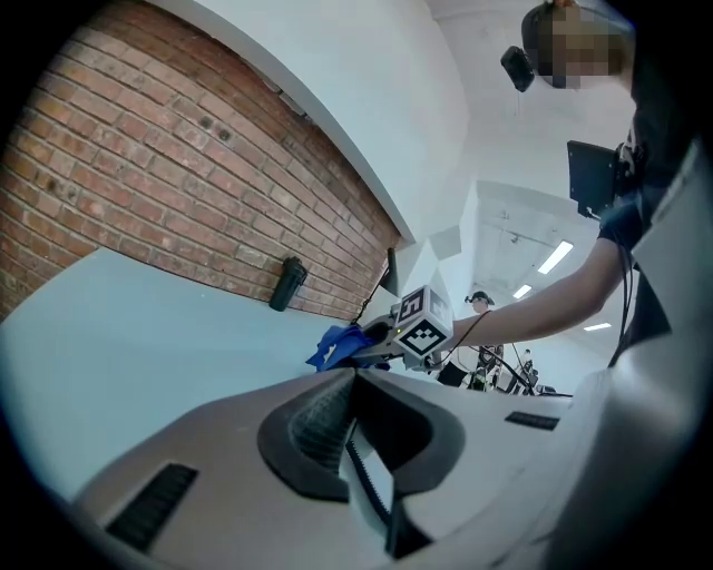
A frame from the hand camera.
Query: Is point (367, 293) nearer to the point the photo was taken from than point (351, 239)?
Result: No.
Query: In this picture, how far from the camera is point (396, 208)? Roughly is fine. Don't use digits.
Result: Eight hundred sixteen millimetres.
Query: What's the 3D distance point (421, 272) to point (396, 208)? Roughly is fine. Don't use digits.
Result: Five hundred forty-one millimetres.
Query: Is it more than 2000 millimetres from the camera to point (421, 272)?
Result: No.
